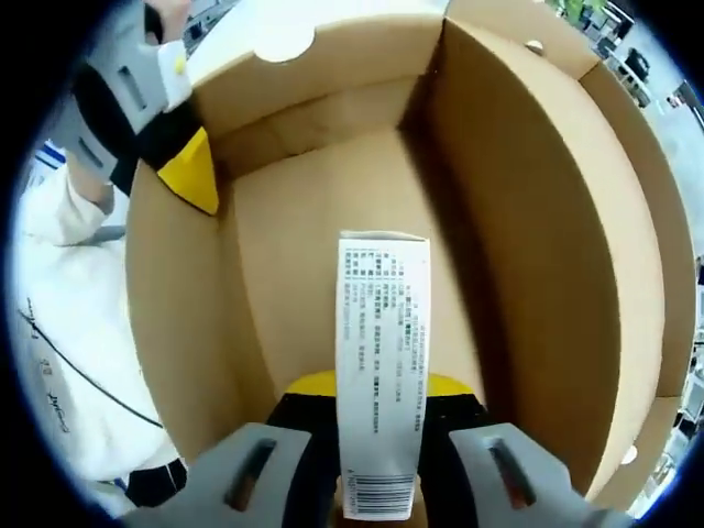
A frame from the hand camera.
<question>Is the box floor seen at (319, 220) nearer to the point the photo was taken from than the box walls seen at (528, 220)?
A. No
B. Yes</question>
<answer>A.</answer>
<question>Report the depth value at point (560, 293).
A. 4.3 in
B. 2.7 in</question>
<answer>B.</answer>
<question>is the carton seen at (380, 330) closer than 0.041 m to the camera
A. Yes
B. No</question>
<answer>B.</answer>
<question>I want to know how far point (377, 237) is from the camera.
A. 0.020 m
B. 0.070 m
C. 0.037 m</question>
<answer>B.</answer>
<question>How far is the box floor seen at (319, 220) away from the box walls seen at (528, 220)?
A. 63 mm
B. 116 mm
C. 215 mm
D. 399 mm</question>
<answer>B.</answer>
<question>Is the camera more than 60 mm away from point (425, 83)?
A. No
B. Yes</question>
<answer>B.</answer>
